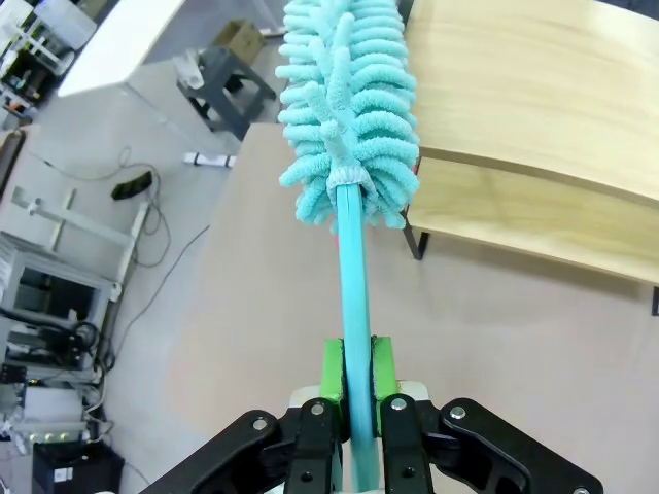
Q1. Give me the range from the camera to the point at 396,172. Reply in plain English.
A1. 14.0 centimetres or so.

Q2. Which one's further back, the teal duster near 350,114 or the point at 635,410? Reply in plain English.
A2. the point at 635,410

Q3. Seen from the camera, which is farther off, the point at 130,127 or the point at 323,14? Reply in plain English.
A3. The point at 130,127 is farther.

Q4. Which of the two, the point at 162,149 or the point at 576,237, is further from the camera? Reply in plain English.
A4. I'd go with the point at 162,149.

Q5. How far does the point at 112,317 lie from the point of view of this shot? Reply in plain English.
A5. About 183.3 centimetres from the camera.

